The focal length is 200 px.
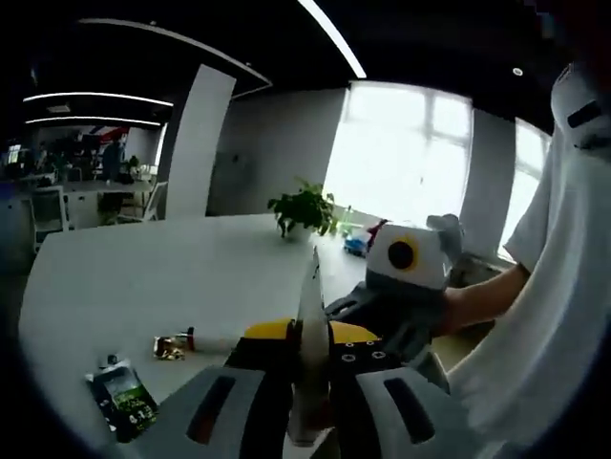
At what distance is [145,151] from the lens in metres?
4.019

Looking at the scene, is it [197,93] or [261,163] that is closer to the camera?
[197,93]

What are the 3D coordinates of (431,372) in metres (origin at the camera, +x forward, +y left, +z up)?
(0.195, -0.174, -0.203)

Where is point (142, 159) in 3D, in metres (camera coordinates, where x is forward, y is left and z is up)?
(3.978, 4.695, 1.979)

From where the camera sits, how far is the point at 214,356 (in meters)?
0.305

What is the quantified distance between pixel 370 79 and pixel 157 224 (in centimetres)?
290.9

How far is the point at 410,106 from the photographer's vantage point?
2.017 meters

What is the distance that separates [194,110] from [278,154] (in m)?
1.472

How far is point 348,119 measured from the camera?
2.436 meters

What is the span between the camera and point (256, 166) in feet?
10.236

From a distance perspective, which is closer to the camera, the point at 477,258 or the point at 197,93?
the point at 477,258

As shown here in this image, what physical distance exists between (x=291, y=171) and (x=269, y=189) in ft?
1.519

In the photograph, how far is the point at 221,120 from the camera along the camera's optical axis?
259.0 cm

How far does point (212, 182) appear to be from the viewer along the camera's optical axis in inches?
139.86

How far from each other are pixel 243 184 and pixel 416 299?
344.2 centimetres

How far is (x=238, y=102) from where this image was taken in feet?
10.724

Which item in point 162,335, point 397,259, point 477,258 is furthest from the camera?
point 477,258

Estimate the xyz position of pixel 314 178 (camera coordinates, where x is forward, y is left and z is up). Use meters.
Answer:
(2.718, -0.064, 0.704)

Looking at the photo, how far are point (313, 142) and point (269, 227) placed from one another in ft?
5.951

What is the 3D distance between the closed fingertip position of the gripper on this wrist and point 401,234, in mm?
94

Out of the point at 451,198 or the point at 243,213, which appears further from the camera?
the point at 243,213

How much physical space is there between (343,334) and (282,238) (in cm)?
107.8

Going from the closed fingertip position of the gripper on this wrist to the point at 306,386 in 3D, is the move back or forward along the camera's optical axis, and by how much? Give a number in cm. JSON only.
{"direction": "back", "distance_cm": 5.1}

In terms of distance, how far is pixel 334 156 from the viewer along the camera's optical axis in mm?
2597

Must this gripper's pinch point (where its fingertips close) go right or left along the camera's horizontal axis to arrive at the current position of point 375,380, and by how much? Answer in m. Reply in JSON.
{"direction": "right", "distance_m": 0.025}

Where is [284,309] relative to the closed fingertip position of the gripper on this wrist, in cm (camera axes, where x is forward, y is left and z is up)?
(40.0, 6.8, -16.7)

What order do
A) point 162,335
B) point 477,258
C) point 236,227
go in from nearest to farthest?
point 162,335 < point 236,227 < point 477,258
